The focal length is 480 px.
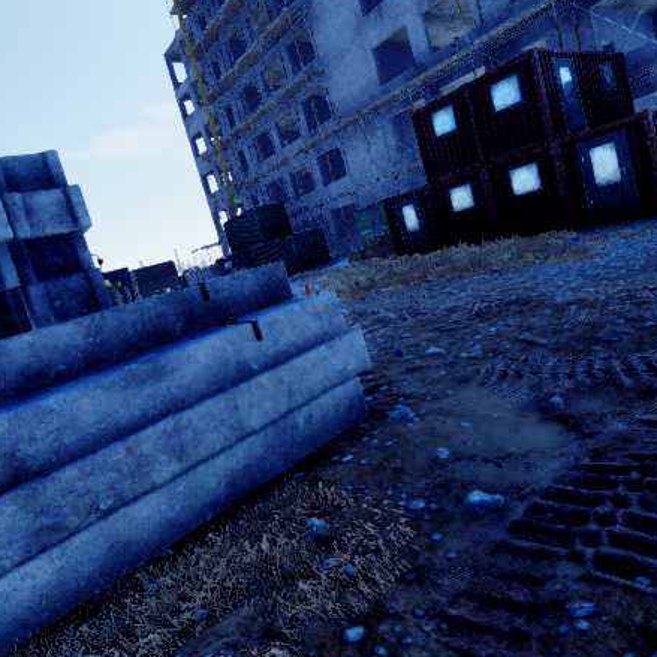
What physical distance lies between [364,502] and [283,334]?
1439 millimetres

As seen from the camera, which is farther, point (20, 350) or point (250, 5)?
point (250, 5)

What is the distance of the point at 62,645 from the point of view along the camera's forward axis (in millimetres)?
2595

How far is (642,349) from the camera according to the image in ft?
14.4

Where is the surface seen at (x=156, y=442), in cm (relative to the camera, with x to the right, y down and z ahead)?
(-107, 70, 315)

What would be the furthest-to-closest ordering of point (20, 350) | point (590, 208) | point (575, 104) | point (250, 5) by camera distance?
point (250, 5) > point (575, 104) > point (590, 208) > point (20, 350)

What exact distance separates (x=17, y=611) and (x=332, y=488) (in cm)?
174

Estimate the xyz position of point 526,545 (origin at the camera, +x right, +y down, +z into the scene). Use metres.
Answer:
(0.93, 1.00, 2.27)

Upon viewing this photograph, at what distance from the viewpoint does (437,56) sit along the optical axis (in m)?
23.6

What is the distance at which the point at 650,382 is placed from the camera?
3.37m

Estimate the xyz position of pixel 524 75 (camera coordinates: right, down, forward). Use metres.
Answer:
(5.64, -7.27, 12.92)

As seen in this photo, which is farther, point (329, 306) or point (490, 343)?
point (490, 343)

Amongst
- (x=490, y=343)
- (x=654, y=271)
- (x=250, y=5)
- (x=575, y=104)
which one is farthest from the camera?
(x=250, y=5)

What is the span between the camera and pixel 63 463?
113 inches

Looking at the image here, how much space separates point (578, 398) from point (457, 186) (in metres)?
13.8

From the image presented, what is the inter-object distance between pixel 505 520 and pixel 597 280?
540 centimetres

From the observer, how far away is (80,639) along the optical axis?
2.60 metres

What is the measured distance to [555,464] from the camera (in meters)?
2.85

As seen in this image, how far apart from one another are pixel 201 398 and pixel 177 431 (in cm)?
27

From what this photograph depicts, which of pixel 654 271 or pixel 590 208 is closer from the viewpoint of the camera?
pixel 654 271

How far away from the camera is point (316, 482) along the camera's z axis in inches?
133

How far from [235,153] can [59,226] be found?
4203cm

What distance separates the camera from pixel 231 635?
2.12m
